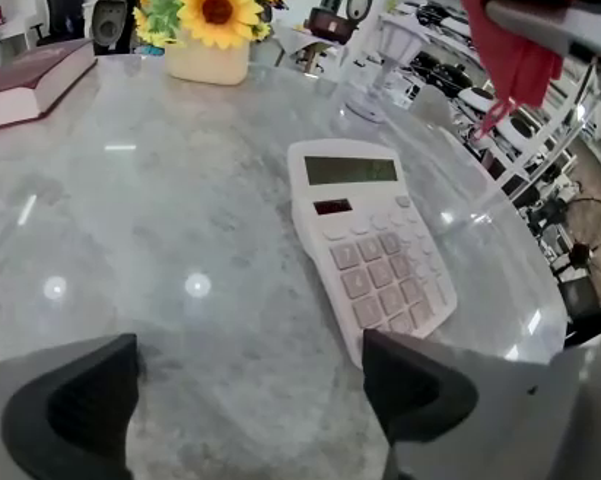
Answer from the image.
<question>From where this photo was taken, how far away is the spot at pixel (416, 169)?
1. 316 millimetres
2. 863 millimetres
3. 191 millimetres
4. 522 millimetres</question>
<answer>1</answer>
<question>Let me know the depth of the spot at pixel (378, 206).
1. 1787 millimetres
2. 817 millimetres
3. 373 millimetres
4. 171 millimetres</question>
<answer>4</answer>
<question>From this vantage point, how far off is the spot at pixel (315, 127)?
1. 273 millimetres
2. 525 millimetres</question>
<answer>1</answer>
<question>What depth does the camera see the spot at pixel (120, 139) at?
1. 146 millimetres
2. 45 millimetres
3. 81 millimetres</question>
<answer>1</answer>
<question>What's the camera's distance to the spot at pixel (372, 267)?
1. 325 millimetres
2. 141 millimetres
3. 493 millimetres
4. 214 millimetres</question>
<answer>2</answer>
<question>How far from the camera would you say the spot at pixel (387, 279) is?
1. 143 millimetres
2. 214 millimetres</question>
<answer>1</answer>
<question>How far off is the spot at pixel (222, 215) from whoever took this picture?
1. 203 millimetres
2. 145 millimetres</question>
<answer>2</answer>
<question>Based on this photo, what's the distance between the spot at pixel (378, 206) and the spot at pixel (416, 169)?
1. 201 millimetres
2. 624 millimetres
3. 114 millimetres
4. 354 millimetres</question>
<answer>1</answer>
